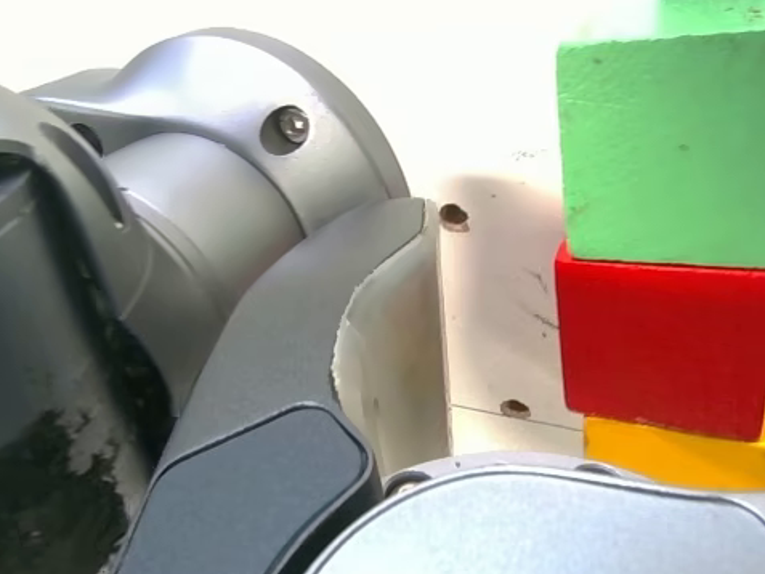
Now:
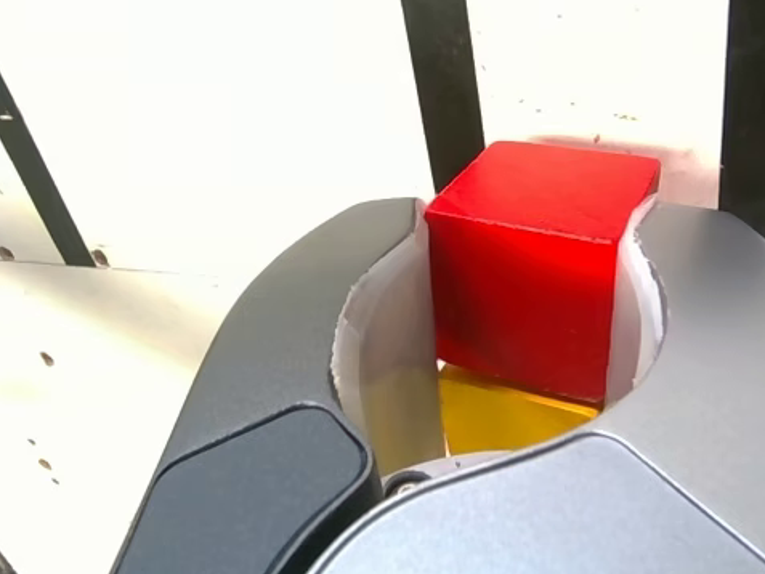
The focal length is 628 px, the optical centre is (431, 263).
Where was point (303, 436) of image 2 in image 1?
on the gripper
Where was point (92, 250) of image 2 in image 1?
hidden
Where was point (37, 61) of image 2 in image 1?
out of view
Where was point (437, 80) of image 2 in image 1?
out of view
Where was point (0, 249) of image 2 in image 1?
[508, 401]
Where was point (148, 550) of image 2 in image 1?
on the gripper
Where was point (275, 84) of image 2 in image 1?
out of view
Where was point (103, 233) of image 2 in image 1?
out of view
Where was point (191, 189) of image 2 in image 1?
out of view
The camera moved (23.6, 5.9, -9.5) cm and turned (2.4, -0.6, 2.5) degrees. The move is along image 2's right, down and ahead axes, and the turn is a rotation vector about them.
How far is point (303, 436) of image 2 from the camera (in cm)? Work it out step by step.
In image 1: it moves with the camera, so can't triangulate
Depth by eye ≈ 7.1 cm
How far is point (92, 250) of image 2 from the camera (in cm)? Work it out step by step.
In image 1: hidden, so can't triangulate
Depth by eye ≈ 27.1 cm
